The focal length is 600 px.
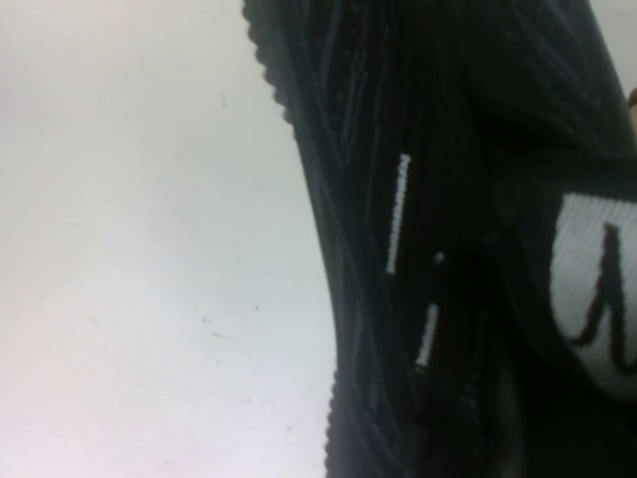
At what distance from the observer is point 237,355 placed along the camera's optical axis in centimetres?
35.2

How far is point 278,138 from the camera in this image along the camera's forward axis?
0.382 meters

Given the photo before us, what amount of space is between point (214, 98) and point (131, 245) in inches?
4.23

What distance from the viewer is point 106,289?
35.3cm

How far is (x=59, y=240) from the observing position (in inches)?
14.07

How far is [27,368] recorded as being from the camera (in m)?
0.342

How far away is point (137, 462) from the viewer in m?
0.337

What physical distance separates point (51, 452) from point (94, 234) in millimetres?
125

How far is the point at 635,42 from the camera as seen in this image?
0.425m

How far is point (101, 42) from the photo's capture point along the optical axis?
38.6 centimetres

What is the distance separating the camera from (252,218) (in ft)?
1.213

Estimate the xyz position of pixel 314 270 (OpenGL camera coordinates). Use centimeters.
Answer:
(0.2, -1.5, -36.6)

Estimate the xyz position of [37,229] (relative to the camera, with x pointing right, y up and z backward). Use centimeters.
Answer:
(-16.2, 1.0, -35.8)

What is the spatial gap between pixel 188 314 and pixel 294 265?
0.069 m

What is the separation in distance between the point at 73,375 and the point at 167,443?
0.217 ft

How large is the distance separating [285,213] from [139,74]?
0.129 m

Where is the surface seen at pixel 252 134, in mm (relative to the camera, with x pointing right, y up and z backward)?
(-37, 71, -382)

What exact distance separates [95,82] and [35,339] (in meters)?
0.162
